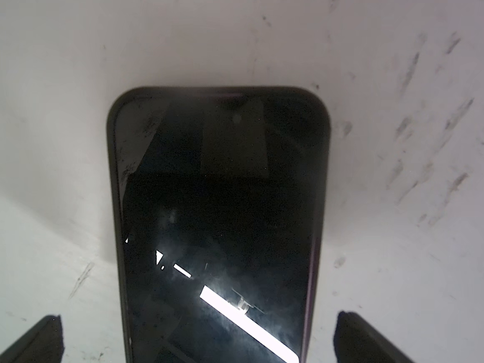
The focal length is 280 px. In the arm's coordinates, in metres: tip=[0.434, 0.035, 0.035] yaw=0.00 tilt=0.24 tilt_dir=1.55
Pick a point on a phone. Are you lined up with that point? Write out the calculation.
Phone: pixel (219, 155)
Where the gripper would land: (201, 295)
Error right in the image ≈ 0.007 m
Error up in the image ≈ 0.053 m
Image right, in the arm's axes = (cos(yaw), sin(yaw)) = (cos(0.00), sin(0.00)) = (1.000, 0.000)
Image up, in the arm's axes = (-sin(yaw), cos(yaw)) = (0.000, 1.000)
Move = error right × image right + error up × image up = 0.007 × (1.000, 0.000) + 0.053 × (0.000, 1.000) = (0.007, 0.053) m
Target = tip + move = (0.434, 0.035) + (0.007, 0.053) = (0.441, 0.088) m
Distance to move = √(0.007² + 0.053²) = 0.053 m
Lined up (within 0.02 m)? 0.053 ≥ 0.02, so no
